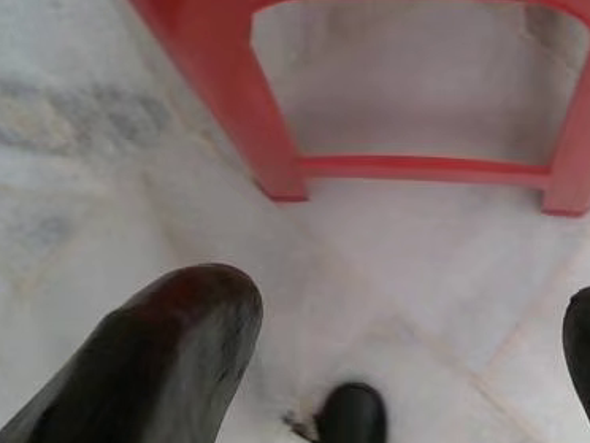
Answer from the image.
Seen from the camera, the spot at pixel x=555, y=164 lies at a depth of 46 centimeters.
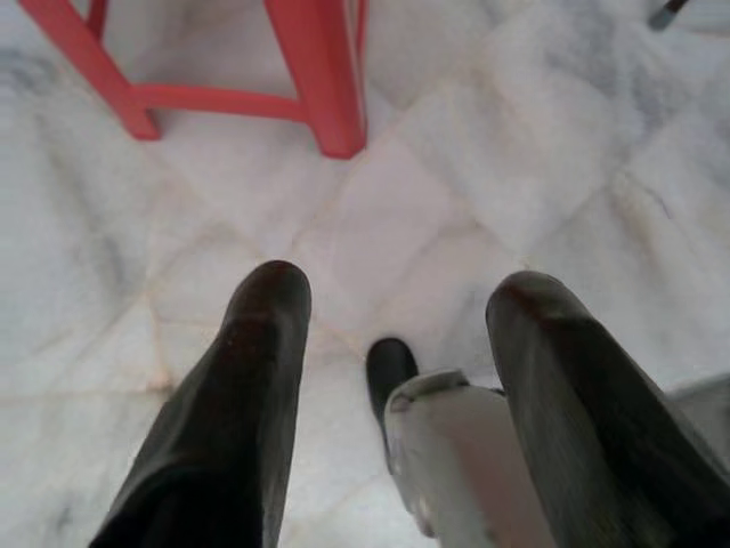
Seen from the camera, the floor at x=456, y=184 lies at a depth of 66 centimeters.
